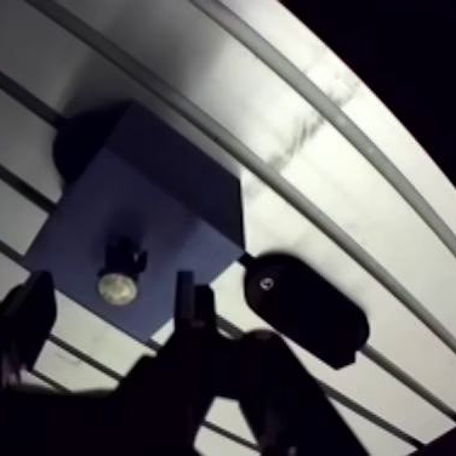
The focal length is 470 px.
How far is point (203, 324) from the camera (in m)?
0.132
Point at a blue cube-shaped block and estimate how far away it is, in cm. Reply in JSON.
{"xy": [152, 193], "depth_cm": 18.6}
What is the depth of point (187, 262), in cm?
20.3
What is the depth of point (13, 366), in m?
0.126
